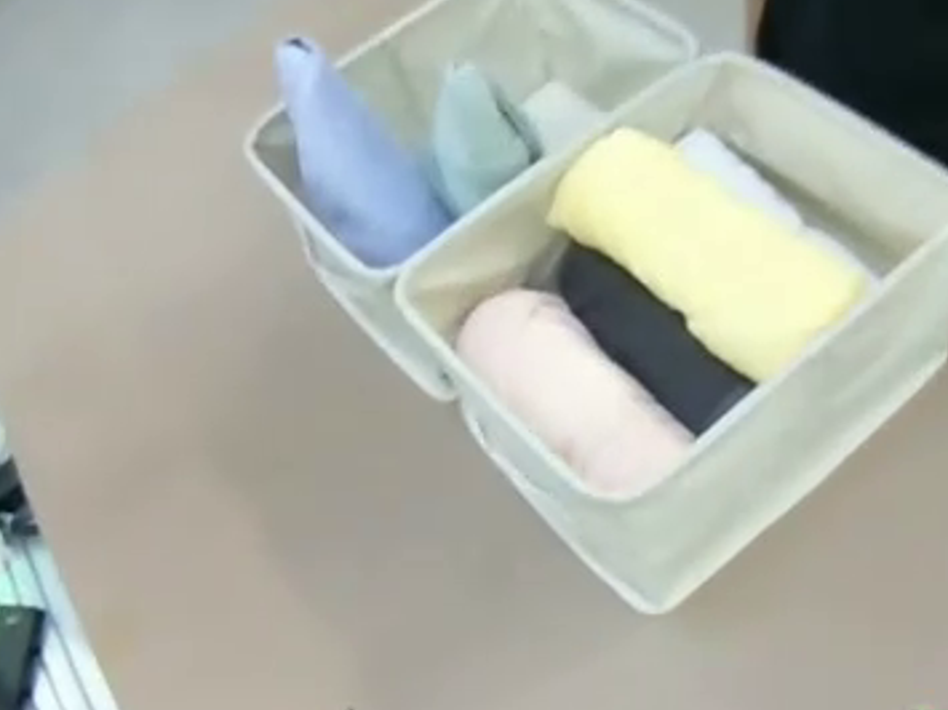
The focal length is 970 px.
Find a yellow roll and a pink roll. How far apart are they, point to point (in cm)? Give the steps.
Yellow roll: at (754, 292), depth ≈ 51.4 cm
Pink roll: at (527, 348), depth ≈ 59.1 cm
Gap in the image plane ≈ 13.0 cm
Depth gap = 59.1 − 51.4 = 7.7 cm
Total distance = √(gap in the image plane² + depth gap²) = √(13.0² + 7.7²) = 15.1 cm
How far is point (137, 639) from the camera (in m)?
0.641
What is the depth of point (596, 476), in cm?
54.9
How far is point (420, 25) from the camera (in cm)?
68.4
